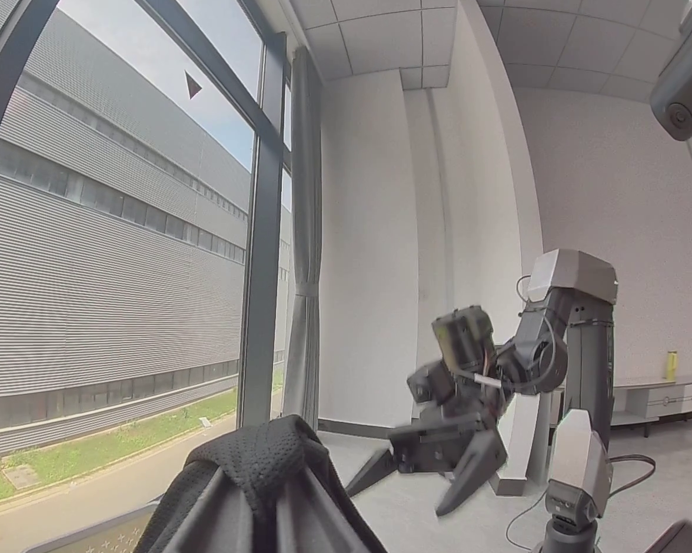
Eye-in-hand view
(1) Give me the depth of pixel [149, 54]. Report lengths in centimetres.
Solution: Pixel [149, 54] appears at a camera distance of 86.3 centimetres.
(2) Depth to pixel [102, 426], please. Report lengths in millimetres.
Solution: The depth of pixel [102, 426] is 629 millimetres.
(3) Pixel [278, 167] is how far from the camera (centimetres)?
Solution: From the viewpoint of this photo, pixel [278, 167] is 184.9 centimetres away.
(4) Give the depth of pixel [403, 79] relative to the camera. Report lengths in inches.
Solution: Seen from the camera, pixel [403, 79] lies at a depth of 103.3 inches.
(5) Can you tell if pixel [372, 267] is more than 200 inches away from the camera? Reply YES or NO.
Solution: NO
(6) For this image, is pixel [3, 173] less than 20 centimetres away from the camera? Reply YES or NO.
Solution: NO
